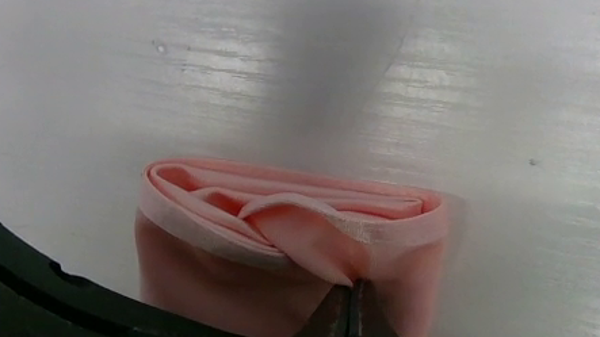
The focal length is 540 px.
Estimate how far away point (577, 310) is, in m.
0.143
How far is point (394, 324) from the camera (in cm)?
15.3
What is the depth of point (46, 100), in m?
0.171
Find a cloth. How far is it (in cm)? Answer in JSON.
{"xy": [244, 244], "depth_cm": 14.9}
